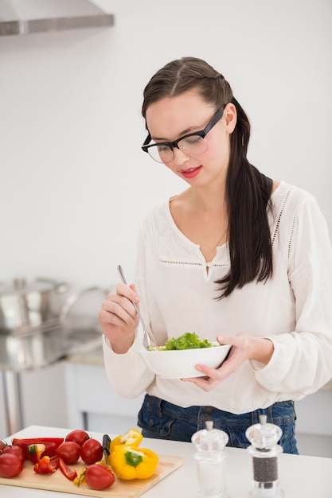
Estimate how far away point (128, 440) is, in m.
2.018
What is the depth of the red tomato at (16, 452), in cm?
203.2
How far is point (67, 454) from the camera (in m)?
2.018
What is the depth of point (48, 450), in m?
2.081
